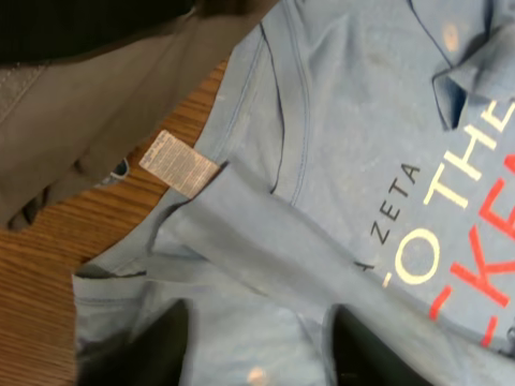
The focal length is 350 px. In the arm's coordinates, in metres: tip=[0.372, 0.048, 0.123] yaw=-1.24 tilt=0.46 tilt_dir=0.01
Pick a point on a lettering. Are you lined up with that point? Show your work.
Lettering: pixel (420, 234)
Spot straight below the gripper: (229, 241)
Gap right in the image ≈ 0.134 m
Gap up in the image ≈ 0.004 m
Image right, in the arm's axes = (cos(yaw), sin(yaw)) = (cos(-1.24), sin(-1.24)) = (0.325, -0.946)
Image up, in the arm's axes = (-sin(yaw), cos(yaw)) = (0.946, 0.325)
Move = gap right × image right + gap up × image up = 0.134 × (0.325, -0.946) + 0.004 × (0.946, 0.325) = (0.047, -0.125) m
New position = tip + move = (0.372, 0.048) + (0.047, -0.125) = (0.419, -0.077) m
Distance to move = √(0.047² + (-0.125)²) = 0.134 m
Lined up (within 0.02 m)? 0.134 ≥ 0.02, so no
